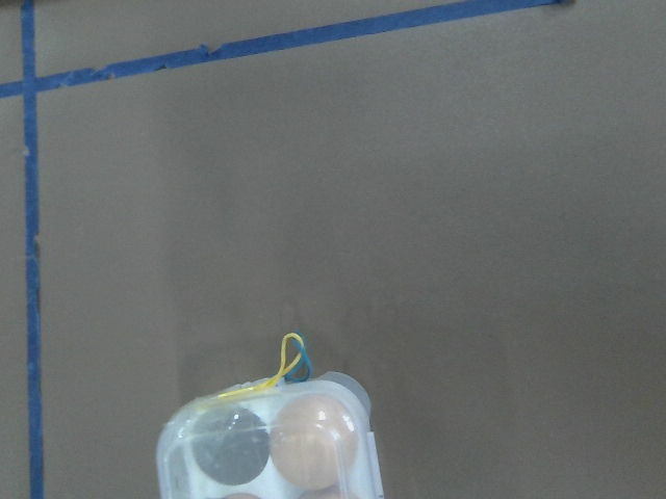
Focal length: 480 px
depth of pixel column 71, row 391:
12.1 inches
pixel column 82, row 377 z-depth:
12.1 inches
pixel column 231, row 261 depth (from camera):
11.5 inches
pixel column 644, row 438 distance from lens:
9.8 inches
